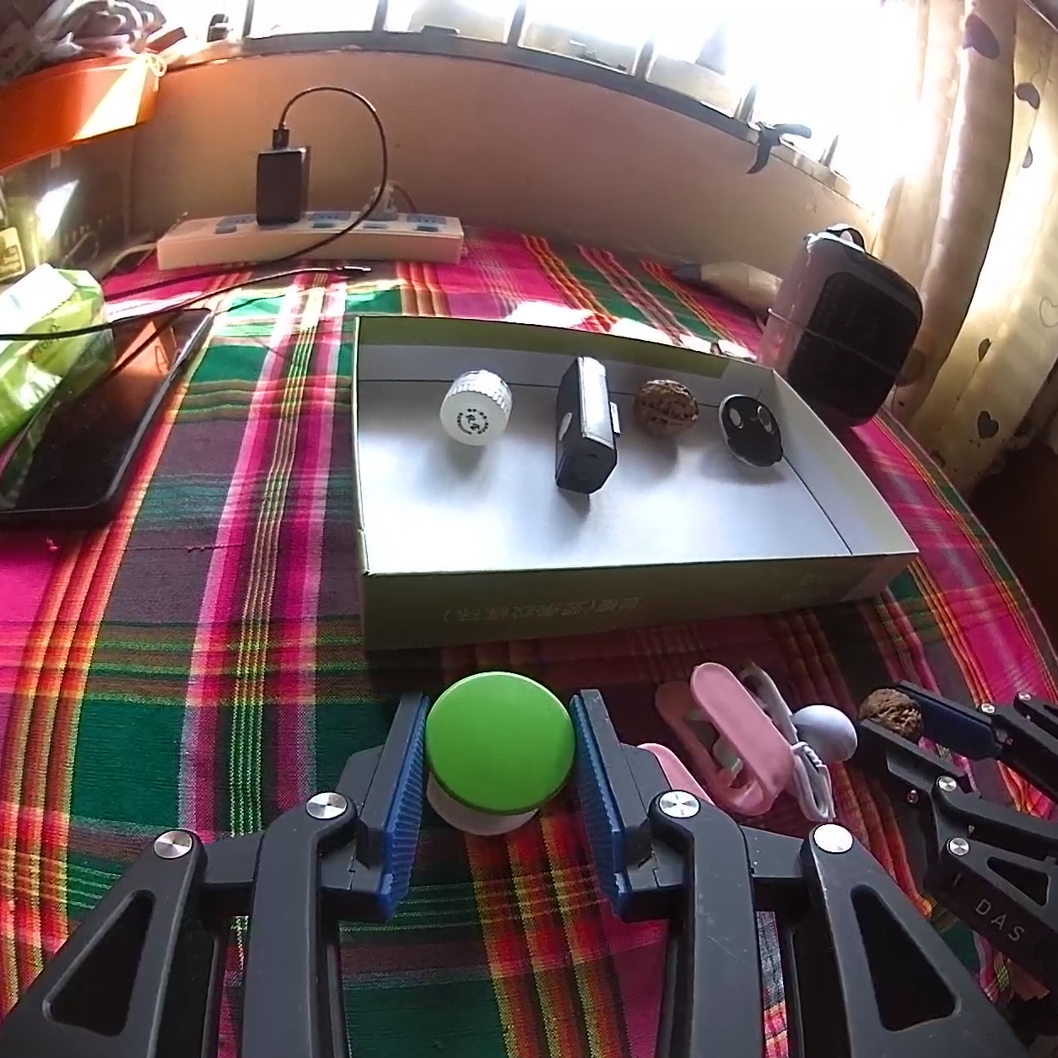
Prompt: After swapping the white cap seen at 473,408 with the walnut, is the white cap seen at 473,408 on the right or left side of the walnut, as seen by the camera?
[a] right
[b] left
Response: a

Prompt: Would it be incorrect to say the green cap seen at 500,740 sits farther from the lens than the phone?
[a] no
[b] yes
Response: b

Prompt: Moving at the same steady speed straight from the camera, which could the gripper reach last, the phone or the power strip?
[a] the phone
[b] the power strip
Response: b

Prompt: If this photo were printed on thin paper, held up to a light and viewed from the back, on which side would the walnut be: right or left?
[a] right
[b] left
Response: b

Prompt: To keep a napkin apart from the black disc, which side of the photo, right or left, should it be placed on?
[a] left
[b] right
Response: a

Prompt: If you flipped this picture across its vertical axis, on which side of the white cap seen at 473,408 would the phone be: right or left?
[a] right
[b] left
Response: a

